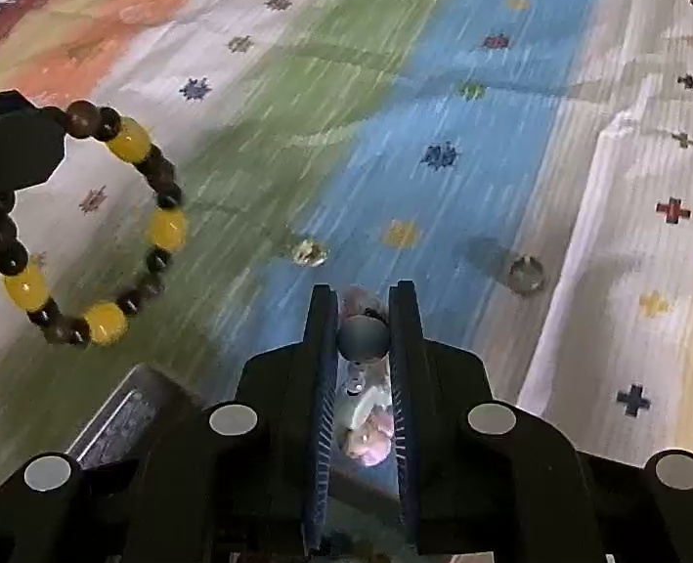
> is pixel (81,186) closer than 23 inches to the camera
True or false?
true
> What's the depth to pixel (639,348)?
266 millimetres
